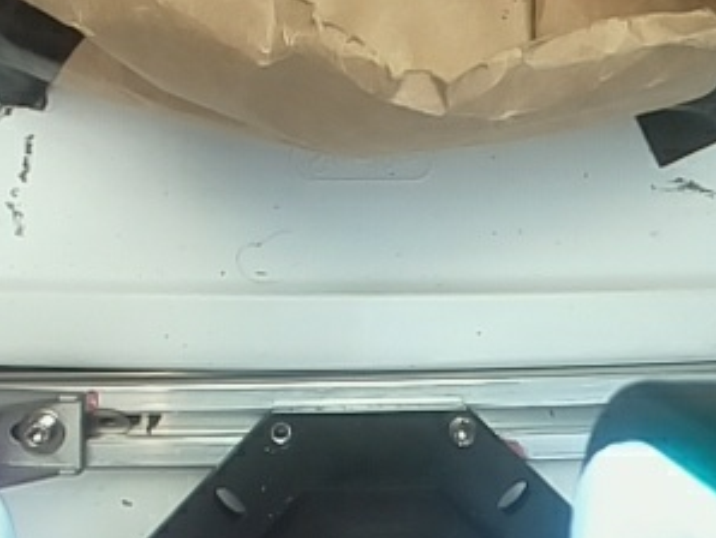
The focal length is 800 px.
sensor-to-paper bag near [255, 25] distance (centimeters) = 15.4
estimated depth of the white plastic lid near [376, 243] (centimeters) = 28.6
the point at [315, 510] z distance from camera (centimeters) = 26.1
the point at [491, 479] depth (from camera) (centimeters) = 28.0
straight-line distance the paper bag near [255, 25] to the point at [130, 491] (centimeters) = 19.4
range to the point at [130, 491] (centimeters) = 28.5
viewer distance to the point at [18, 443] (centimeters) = 26.6
